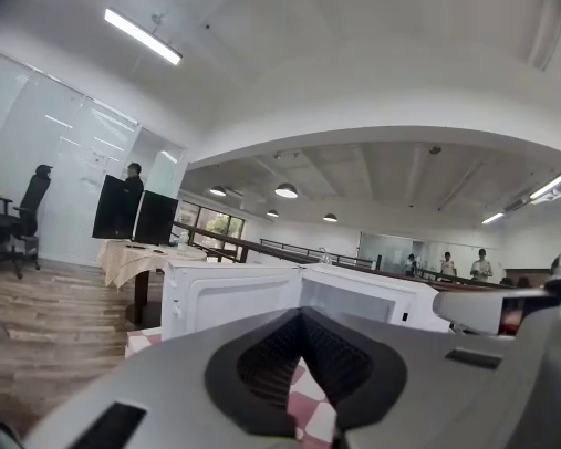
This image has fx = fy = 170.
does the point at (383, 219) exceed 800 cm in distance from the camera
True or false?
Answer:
False
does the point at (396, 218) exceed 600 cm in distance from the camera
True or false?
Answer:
False
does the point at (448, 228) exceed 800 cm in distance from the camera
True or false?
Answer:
False
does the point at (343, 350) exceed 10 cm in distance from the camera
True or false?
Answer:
False
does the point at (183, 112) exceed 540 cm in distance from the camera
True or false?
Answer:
False
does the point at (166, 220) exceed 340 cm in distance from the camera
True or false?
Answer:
False
